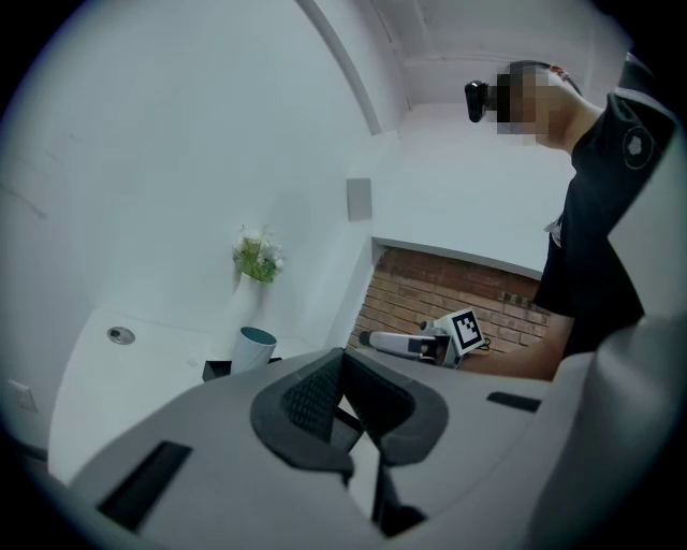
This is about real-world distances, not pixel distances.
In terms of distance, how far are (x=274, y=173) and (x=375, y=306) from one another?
78.3cm

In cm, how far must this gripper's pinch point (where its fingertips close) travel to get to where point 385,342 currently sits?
12.9

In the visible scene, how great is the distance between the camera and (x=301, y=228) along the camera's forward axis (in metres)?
0.649

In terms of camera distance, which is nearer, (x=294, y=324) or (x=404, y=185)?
(x=294, y=324)

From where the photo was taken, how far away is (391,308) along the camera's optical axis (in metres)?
0.839

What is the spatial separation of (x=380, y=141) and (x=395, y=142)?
14.4cm

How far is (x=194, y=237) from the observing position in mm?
341

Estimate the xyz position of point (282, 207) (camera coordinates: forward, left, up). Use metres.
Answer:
(0.554, 0.224, 0.245)

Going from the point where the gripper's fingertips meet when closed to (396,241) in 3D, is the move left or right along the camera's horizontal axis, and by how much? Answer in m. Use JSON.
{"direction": "right", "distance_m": 0.267}

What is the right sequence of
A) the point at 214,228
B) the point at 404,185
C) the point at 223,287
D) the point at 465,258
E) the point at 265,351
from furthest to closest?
the point at 404,185 > the point at 465,258 > the point at 223,287 > the point at 214,228 > the point at 265,351

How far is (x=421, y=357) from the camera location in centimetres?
21.6

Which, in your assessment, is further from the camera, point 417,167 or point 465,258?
point 417,167

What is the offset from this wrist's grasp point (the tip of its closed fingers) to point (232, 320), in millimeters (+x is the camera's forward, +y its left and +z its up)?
(253, 295, -67)

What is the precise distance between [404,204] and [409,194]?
0.077m

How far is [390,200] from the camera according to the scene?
0.883 m

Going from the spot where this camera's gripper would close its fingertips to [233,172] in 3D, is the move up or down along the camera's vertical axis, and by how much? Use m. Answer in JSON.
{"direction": "up", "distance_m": 0.352}

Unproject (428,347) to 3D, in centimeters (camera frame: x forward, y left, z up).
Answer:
(22.0, -13.1, -11.3)

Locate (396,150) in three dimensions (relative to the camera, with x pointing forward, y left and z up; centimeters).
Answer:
(89.4, -35.3, 81.9)

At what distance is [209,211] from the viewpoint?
1.168 ft

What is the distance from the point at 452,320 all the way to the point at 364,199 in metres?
0.744

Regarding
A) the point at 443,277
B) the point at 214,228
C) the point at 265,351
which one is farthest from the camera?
the point at 443,277

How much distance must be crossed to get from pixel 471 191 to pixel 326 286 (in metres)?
0.931

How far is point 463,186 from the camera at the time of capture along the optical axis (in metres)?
0.708

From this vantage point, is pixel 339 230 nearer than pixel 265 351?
No

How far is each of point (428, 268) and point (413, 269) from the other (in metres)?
0.082

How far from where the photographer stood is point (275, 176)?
49.0cm

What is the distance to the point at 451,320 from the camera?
0.215 m
